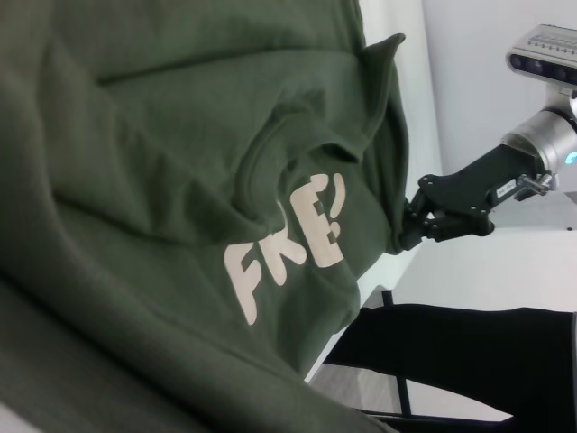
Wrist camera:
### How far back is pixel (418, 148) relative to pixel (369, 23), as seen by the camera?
About 166 millimetres.

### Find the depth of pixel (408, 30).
About 739 millimetres.

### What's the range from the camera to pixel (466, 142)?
About 867 millimetres.

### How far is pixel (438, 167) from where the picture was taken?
About 851 millimetres.

